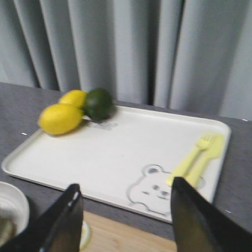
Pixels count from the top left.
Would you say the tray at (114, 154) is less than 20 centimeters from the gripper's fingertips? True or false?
False
